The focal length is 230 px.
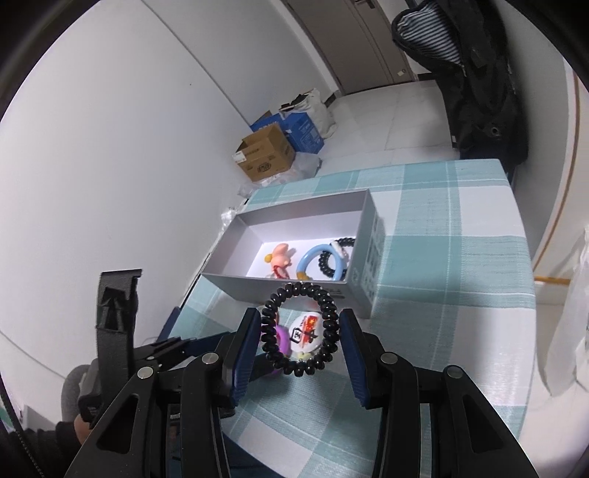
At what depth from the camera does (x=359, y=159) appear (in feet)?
3.618

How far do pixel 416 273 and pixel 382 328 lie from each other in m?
0.059

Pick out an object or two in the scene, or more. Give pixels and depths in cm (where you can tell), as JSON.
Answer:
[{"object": "pink figurine", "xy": [281, 259], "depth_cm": 26.1}, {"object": "checked tablecloth", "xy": [442, 265], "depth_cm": 17.3}, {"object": "grey box", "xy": [364, 235], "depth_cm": 17.2}, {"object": "black beaded bracelet", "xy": [299, 329]}, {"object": "light blue ring", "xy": [313, 263]}]

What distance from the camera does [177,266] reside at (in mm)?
997

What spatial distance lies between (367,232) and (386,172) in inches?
6.34

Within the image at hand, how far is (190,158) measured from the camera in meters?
0.983

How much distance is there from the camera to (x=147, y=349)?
175 mm

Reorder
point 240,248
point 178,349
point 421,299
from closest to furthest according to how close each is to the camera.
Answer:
point 421,299 < point 178,349 < point 240,248

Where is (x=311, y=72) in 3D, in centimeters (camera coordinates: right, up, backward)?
(11.2, 180.9, -171.5)

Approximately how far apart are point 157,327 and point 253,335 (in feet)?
3.618

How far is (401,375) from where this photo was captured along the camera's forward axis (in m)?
0.063

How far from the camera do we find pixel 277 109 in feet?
4.679

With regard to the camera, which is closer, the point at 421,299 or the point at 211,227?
the point at 421,299

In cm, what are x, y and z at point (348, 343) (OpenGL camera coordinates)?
(2.1, -3.8, -9.1)

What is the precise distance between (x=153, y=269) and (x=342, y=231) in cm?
98.1

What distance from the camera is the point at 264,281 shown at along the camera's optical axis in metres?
0.186

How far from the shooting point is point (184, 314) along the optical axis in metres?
0.322

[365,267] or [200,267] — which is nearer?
[365,267]
